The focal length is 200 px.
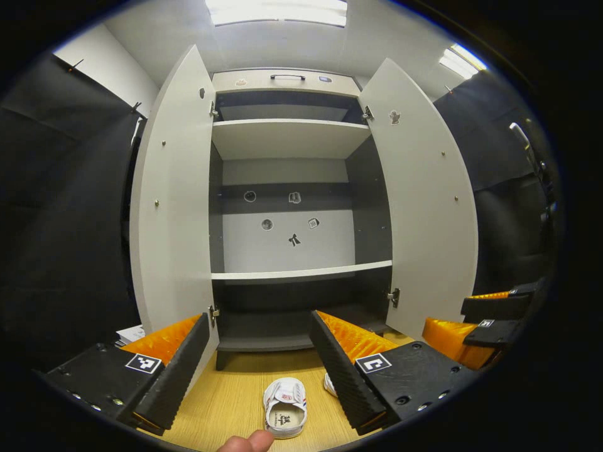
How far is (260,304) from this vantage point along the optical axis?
0.616 meters

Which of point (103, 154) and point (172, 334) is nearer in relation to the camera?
point (172, 334)

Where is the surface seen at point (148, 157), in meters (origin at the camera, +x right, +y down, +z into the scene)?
(-0.168, -0.092, 0.165)

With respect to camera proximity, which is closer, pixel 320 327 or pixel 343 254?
pixel 320 327

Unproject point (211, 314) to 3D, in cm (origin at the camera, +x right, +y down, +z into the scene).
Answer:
(-17.9, 21.2, 34.7)

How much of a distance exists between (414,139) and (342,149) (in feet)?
1.122

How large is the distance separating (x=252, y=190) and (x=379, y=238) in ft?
1.475

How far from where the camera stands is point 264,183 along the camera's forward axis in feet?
2.231

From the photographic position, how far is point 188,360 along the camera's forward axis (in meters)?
0.077

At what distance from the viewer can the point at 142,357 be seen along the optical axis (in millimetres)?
52

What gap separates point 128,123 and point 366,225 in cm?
122.6

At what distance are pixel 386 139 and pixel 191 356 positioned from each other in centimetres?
55.7

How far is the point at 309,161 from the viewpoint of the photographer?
716 millimetres

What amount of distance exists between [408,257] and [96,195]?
1.042m

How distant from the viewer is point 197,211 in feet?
1.106

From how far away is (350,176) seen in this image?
0.715m

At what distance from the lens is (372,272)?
1.837ft

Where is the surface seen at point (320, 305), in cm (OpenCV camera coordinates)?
(7.5, 30.8, 64.2)

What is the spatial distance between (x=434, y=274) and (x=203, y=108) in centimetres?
61.8

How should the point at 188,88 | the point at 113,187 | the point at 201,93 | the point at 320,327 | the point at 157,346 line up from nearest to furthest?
the point at 157,346, the point at 320,327, the point at 188,88, the point at 201,93, the point at 113,187

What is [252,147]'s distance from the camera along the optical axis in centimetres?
58.1

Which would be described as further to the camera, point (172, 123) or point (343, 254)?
point (343, 254)

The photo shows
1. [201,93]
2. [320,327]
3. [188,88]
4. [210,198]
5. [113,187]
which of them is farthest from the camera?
[113,187]
